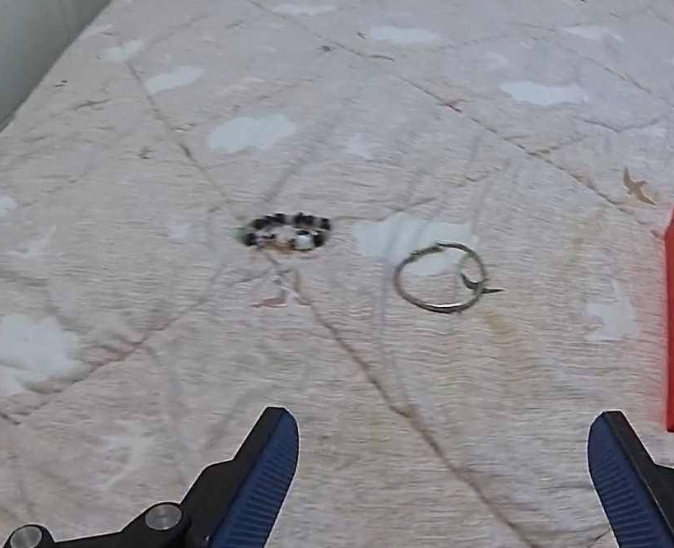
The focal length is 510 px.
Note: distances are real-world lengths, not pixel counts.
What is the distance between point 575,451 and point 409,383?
0.117 meters

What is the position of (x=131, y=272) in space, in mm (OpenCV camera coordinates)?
(-181, -2, 417)

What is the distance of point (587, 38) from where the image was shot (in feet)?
2.421

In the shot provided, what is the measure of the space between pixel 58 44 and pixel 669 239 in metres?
1.548

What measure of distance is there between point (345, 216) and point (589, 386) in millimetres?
248

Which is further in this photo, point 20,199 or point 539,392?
point 20,199

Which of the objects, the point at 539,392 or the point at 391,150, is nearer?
the point at 539,392

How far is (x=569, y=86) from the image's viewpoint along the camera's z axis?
1.979ft

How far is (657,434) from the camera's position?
265mm

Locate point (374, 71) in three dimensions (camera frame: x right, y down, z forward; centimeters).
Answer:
(4.3, -27.5, 65.2)

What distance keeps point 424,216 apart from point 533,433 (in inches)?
8.41

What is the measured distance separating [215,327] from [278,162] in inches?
8.25

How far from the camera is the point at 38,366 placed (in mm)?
367

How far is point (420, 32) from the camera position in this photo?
2.486ft

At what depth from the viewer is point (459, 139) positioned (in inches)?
20.31

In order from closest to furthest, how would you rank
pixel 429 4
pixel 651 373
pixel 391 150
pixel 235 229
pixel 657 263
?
pixel 651 373 → pixel 657 263 → pixel 235 229 → pixel 391 150 → pixel 429 4

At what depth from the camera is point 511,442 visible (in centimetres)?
28.7

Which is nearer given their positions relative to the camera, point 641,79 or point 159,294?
point 159,294

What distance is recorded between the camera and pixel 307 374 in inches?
13.46

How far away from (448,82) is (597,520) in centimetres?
54.7

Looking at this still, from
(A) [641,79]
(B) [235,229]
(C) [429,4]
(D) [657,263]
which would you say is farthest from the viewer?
(C) [429,4]

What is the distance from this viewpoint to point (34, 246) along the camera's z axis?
1.517ft

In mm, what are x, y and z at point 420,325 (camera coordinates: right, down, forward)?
(59, 37, 356)
